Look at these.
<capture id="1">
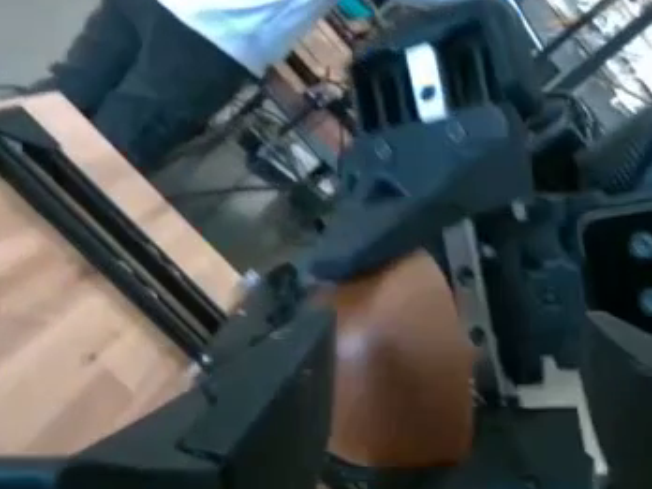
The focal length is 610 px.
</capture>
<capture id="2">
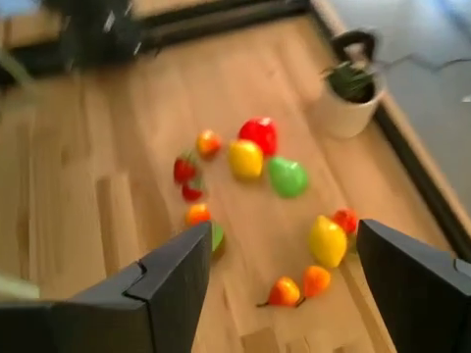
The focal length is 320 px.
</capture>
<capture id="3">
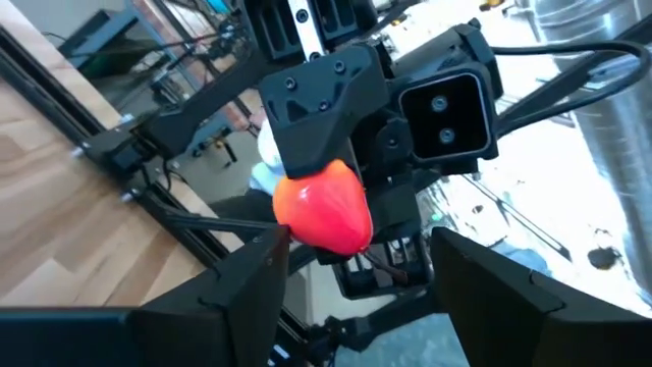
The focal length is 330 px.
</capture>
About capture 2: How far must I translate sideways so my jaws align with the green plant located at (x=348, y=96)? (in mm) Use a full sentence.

Compared with the fingertips, the green plant located at (x=348, y=96) sits off to the side by 103 mm to the right.

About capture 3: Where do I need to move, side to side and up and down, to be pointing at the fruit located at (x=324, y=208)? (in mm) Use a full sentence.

The horizontal and vertical correction to target the fruit located at (x=324, y=208) is 11 mm to the left and 13 mm up.

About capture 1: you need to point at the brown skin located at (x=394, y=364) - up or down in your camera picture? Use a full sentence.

In my own camera frame, to point at the brown skin located at (x=394, y=364) I have to go down.

